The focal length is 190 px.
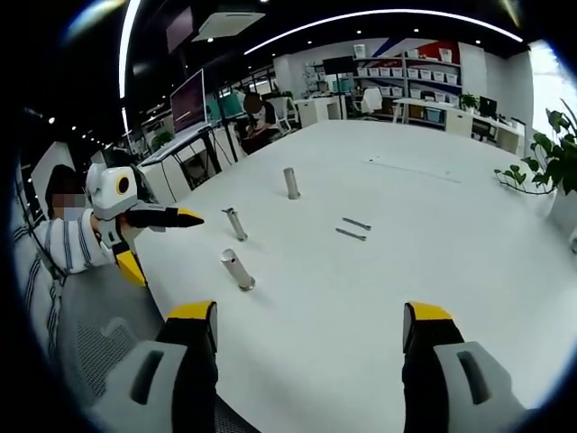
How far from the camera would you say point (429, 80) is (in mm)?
2731

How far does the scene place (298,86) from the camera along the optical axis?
4777mm

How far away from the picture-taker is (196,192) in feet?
1.805

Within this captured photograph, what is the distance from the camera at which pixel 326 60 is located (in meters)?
2.639

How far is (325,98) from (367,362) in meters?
3.817

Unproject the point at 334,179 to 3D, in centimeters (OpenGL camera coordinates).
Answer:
(7.9, 9.5, -43.5)

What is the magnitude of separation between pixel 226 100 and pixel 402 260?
1.961 m

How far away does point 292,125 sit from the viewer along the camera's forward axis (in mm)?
3278

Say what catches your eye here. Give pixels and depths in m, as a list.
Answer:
- pins (236, 269): 0.218 m

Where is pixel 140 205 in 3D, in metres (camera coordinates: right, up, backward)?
(-0.258, 0.025, -0.226)

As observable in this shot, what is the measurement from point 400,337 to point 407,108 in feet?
16.710

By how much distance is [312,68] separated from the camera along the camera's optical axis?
439.4 centimetres

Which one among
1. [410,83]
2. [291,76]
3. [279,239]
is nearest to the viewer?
[279,239]

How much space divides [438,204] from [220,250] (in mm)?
421

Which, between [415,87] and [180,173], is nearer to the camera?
[180,173]

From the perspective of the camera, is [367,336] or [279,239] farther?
[279,239]

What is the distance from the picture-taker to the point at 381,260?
0.241m

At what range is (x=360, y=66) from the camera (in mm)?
3668
